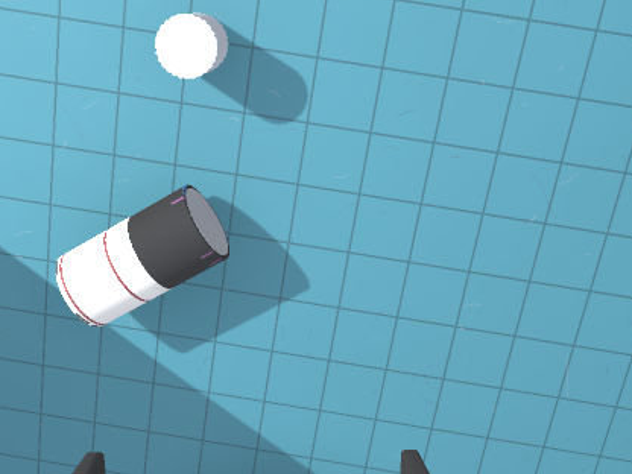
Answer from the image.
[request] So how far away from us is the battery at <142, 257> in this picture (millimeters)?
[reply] About 274 millimeters.
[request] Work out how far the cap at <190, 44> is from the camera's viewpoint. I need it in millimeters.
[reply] Looks like 256 millimeters.
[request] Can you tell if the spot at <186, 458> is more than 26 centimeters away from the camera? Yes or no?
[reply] Yes
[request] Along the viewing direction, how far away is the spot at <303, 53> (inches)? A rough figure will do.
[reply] The spot at <303, 53> sits about 11 inches away.
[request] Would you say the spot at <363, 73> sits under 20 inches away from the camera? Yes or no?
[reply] Yes
